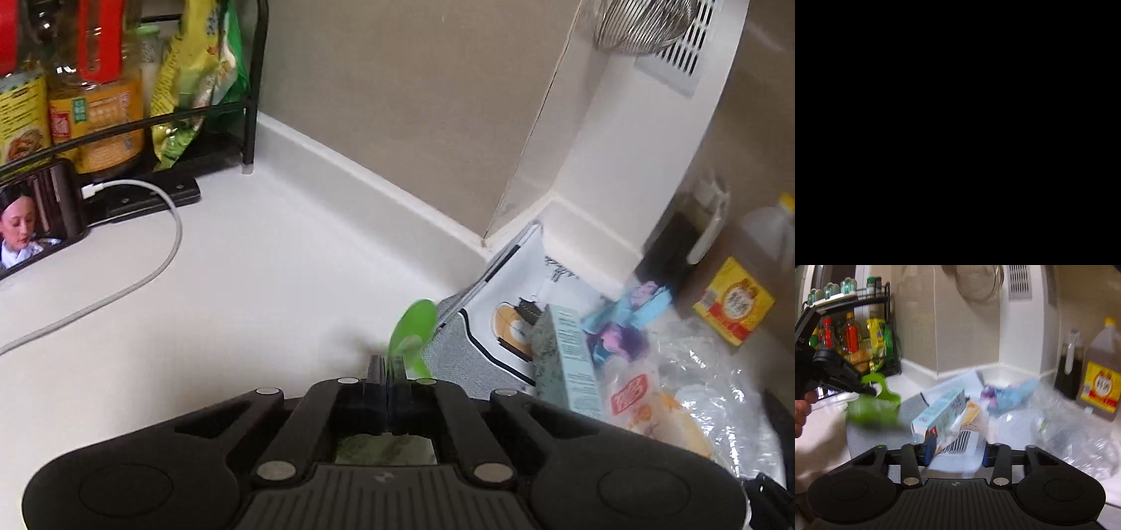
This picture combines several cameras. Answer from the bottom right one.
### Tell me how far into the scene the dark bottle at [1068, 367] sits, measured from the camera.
It's about 0.305 m away.

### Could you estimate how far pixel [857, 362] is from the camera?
Roughly 0.464 m from the viewpoint.

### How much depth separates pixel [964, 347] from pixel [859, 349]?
Estimated 0.101 m.

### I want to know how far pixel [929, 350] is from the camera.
0.357 m, roughly.

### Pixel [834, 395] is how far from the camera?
About 0.411 m.

